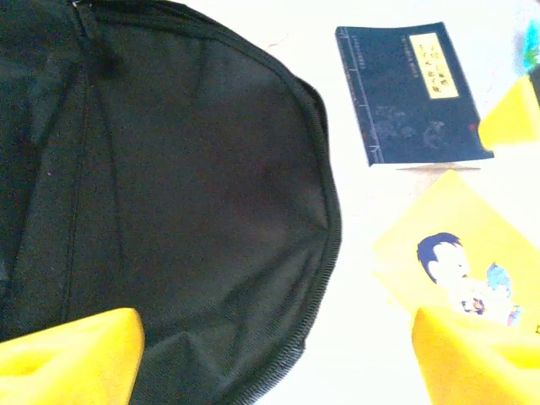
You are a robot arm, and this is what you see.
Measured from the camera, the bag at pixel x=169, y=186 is 9.4 inches away.
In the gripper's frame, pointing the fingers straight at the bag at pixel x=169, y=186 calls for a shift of 3.0 inches to the left and 0.8 inches down.
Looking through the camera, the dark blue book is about 14.0 inches away.
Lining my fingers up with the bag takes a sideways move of 3.0 inches to the left.
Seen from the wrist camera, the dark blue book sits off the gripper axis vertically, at 1.0 inches up.
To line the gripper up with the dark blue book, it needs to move 5.8 inches to the right.
